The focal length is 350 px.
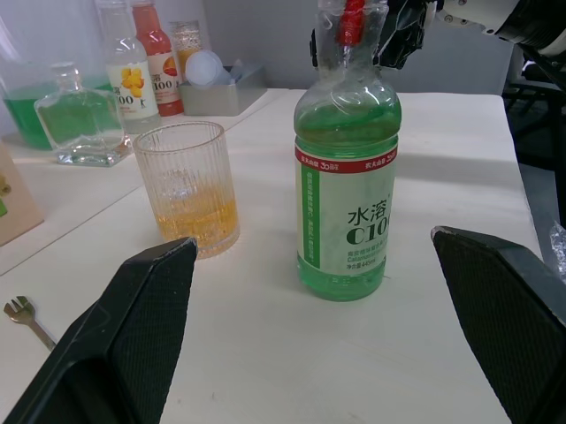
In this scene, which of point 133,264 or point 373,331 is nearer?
point 133,264

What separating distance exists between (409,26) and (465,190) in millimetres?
202

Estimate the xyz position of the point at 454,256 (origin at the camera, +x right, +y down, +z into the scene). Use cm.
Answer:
(4.5, 1.2, 8.9)

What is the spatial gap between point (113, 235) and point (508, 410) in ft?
1.07

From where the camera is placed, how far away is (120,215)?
0.35 meters

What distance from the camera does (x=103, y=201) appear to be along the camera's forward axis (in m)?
0.38

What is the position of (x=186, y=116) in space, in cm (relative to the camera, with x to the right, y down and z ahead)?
(-16.8, -16.9, 61.9)

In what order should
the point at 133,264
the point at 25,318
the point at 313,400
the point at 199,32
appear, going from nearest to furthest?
the point at 133,264 < the point at 313,400 < the point at 25,318 < the point at 199,32

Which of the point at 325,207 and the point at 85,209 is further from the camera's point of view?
the point at 85,209

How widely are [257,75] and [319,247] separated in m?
0.57

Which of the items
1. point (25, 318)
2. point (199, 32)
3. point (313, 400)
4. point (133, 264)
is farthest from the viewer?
point (199, 32)

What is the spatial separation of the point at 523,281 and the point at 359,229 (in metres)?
0.14

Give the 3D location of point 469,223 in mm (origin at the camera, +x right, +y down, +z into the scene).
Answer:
(161, 10, 295)

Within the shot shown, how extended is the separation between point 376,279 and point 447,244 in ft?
0.48

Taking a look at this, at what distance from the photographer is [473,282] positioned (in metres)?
0.08

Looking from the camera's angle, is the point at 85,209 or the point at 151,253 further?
the point at 85,209

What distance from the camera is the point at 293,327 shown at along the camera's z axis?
0.707ft

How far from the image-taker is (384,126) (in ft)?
0.59

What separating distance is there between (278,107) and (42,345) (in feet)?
1.72

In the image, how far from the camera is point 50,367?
55 mm

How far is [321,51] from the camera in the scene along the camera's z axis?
17.8cm

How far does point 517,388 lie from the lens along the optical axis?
66mm

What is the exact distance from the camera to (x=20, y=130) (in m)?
0.50
